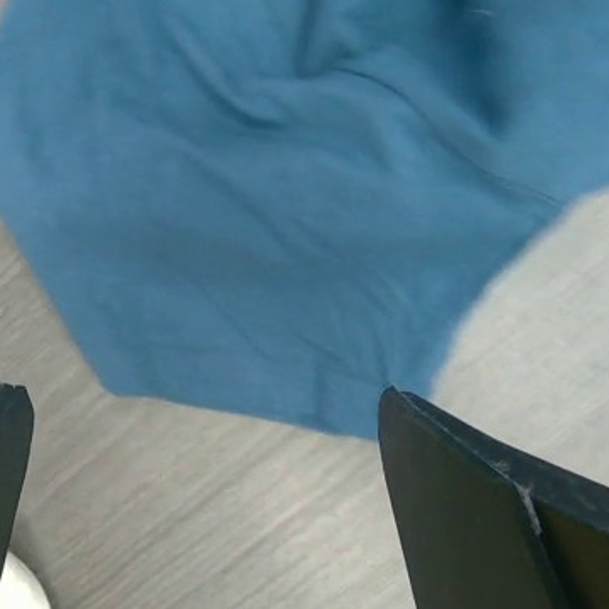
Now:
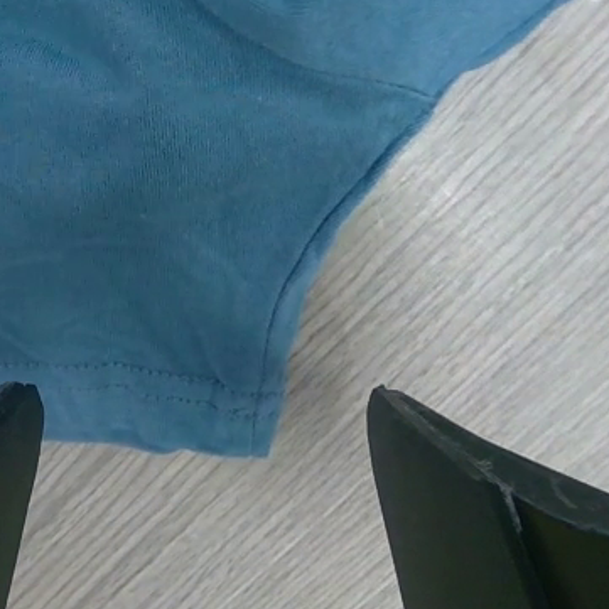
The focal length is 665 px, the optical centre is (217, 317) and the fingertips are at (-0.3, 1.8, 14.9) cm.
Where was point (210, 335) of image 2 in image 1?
[388, 351]
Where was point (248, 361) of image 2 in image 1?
[410, 375]
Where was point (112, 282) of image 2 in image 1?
[329, 302]
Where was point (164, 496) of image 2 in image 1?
[325, 474]
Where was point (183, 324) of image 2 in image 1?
[370, 340]
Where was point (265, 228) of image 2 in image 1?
[441, 279]
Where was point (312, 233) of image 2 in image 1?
[470, 287]
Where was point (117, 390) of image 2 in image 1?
[311, 383]
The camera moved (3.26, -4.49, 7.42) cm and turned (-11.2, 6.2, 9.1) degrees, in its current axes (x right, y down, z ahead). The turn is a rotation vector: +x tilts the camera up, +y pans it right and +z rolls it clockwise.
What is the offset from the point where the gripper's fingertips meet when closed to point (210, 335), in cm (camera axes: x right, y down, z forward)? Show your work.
Same point in image 1: (388, 351)
Lens distortion: small
Without the rotation = (388, 351) rotated by (11.2, -6.2, -9.1) degrees = (308, 200)
Shift in y = 200 - 335 = -135 px
Pixels from centre = 200 - 317 = -117 px
Depth = (focal length × move down - pixels from centre × move ahead) / shift = (665 × (-4.49) - (-117) × 7.42) / (-135) = (-2985.85 - (-868.14)) / (-135) = -2117.71 / (-135) = 15.7 cm
Right of the camera = (x - centre x) × depth / focal length = (210 - 217) × 15.7 / 665 = -0.2 cm
Down from the camera = (y - centre y) × depth / focal length = (335 - 317) × 15.7 / 665 = 0.4 cm
Offset = (right, down, depth) - fingertips = (-0.2, 0.4, 15.7) - (-0.3, 1.8, 14.9) = (0.1, -1.4, 0.8) cm
If I closed now, would that point be between the fingertips? no
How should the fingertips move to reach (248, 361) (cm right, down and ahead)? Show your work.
Same point in image 1: (410, 375)
Lens distortion: small
Without the rotation = (410, 375) rotated by (11.2, -6.2, -9.1) degrees = (331, 220)
Shift in y = 220 - 361 = -141 px
Pixels from centre = 220 - 317 = -97 px
Depth = (focal length × move down - pixels from centre × move ahead) / shift = (665 × (-4.49) - (-97) × 7.42) / (-141) = (-2985.85 - (-719.74)) / (-141) = -2266.11 / (-141) = 16.1 cm
Right of the camera = (x - centre x) × depth / focal length = (248 - 217) × 16.1 / 665 = 0.8 cm
Down from the camera = (y - centre y) × depth / focal length = (361 - 317) × 16.1 / 665 = 1.1 cm
Offset = (right, down, depth) - fingertips = (0.8, 1.1, 16.1) - (-0.3, 1.8, 14.9) = (1.1, -0.7, 1.2) cm
If I closed now, would that point be between the fingertips? maybe
